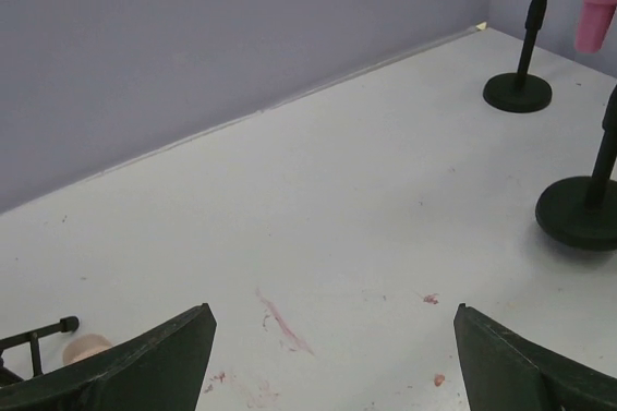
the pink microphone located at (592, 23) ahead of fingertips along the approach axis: 25.5 centimetres
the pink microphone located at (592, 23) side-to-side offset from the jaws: right by 18.5 centimetres
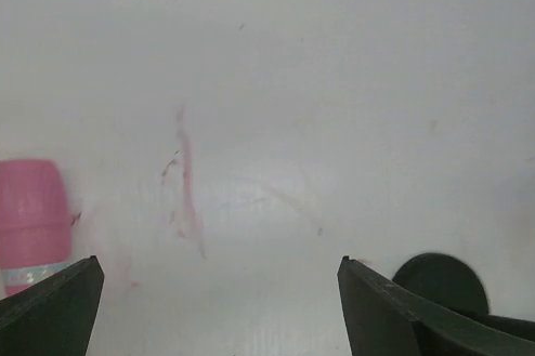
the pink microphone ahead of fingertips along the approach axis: 6.9 centimetres
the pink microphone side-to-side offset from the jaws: left by 11.0 centimetres
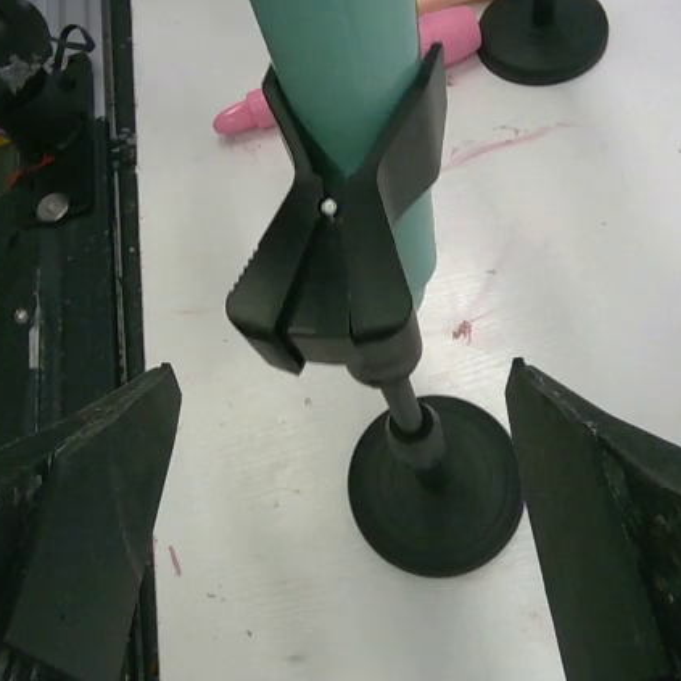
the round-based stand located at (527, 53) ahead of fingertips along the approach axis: 40.4 centimetres
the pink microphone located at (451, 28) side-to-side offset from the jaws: right by 7.8 centimetres
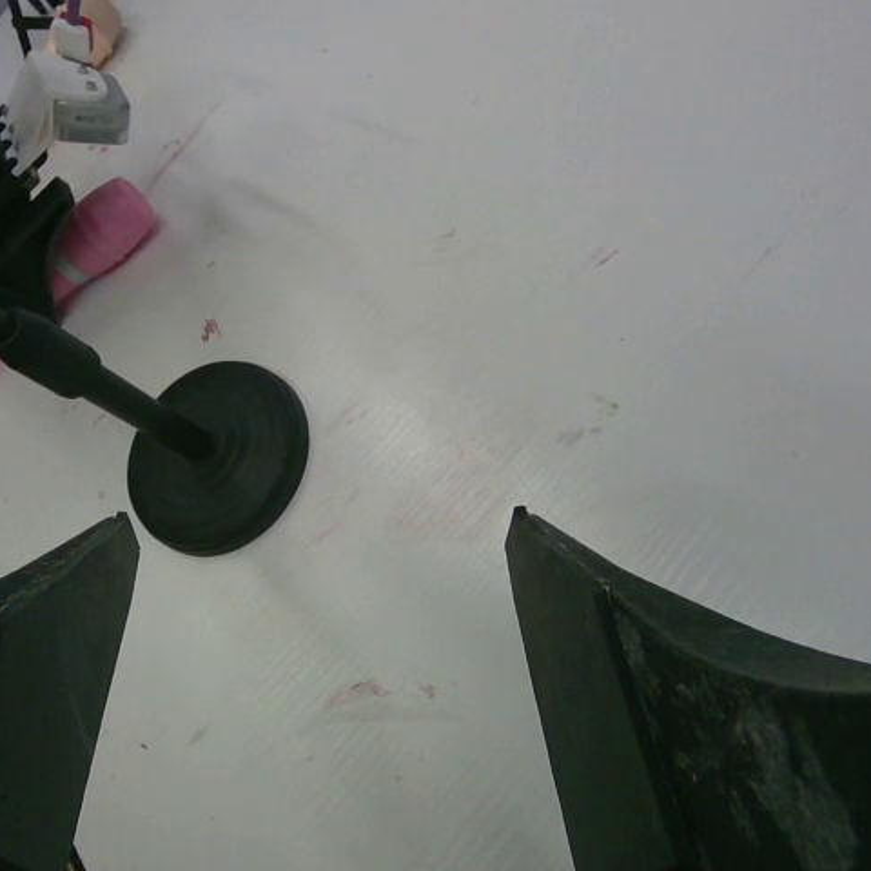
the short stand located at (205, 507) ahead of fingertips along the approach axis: 13.1 centimetres
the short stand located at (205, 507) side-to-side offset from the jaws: left by 6.7 centimetres
